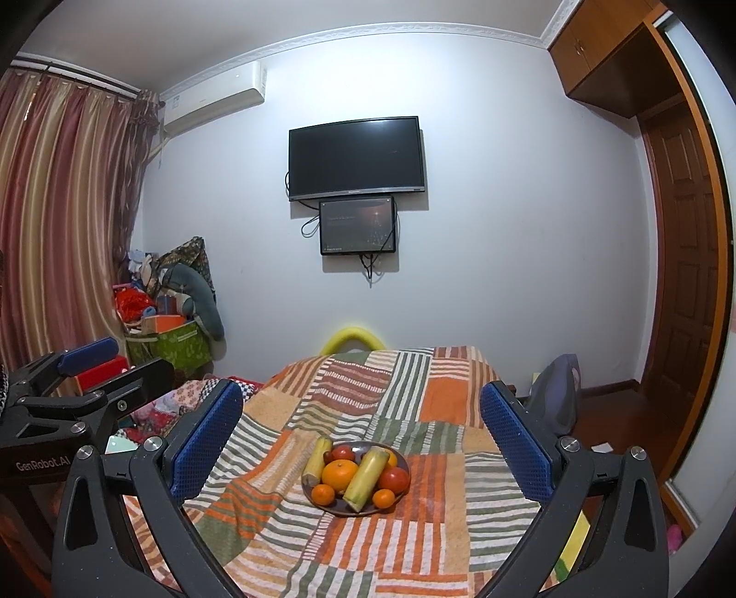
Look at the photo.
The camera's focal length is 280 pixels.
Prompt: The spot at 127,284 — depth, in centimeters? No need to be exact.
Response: The spot at 127,284 sits about 148 cm away.

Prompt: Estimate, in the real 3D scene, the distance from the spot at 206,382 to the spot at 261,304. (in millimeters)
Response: Approximately 680 mm.

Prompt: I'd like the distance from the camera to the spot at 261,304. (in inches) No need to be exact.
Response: Around 64 in.

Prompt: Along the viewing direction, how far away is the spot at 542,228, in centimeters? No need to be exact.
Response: The depth is 131 cm.

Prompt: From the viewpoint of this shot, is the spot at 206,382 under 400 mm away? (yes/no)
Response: No

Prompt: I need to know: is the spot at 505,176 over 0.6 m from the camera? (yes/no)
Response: Yes

